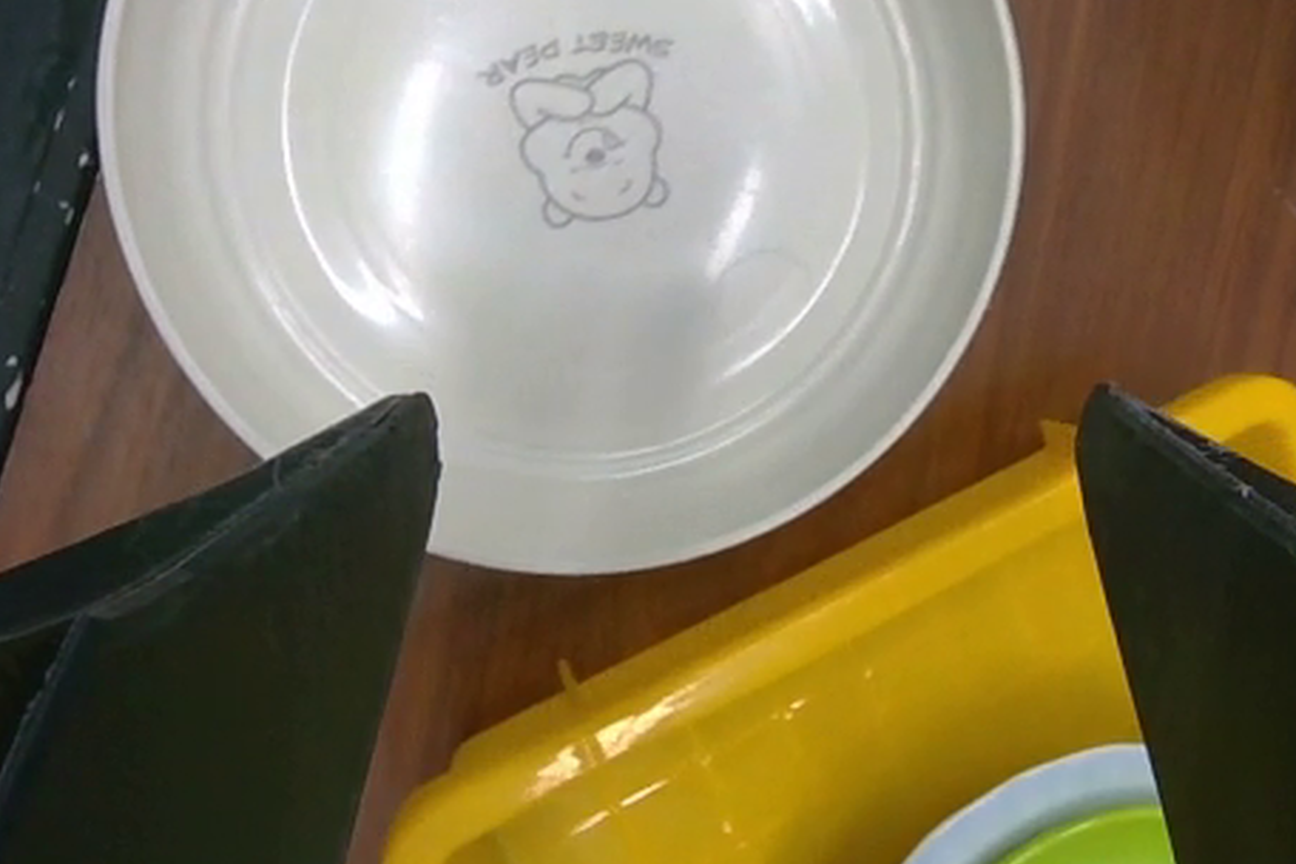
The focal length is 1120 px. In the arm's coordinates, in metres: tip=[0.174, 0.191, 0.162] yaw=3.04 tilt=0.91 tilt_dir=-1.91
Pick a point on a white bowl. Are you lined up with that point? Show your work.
White bowl: pixel (558, 95)
Going straight down, the gripper lands at: (610, 357)
Offset right in the picture ≈ -0.012 m
Offset up in the picture ≈ 0.062 m
Picture right, in the arm's axes = (cos(yaw), sin(yaw)) = (cos(3.04), sin(3.04)) = (-0.995, 0.101)
Picture up, in the arm's axes = (-sin(yaw), cos(yaw)) = (-0.101, -0.995)
Move = offset right · picture right + offset up · picture up = -0.012 · (-0.995, 0.101) + 0.062 · (-0.101, -0.995) = (0.006, -0.063) m
Goal = tip + move = (0.174, 0.191) + (0.006, -0.063) = (0.180, 0.128) m
Length of the move = √(0.006² + (-0.063)²) = 0.063 m
Lined up (within 0.02 m)? 0.063 ≥ 0.02, so no
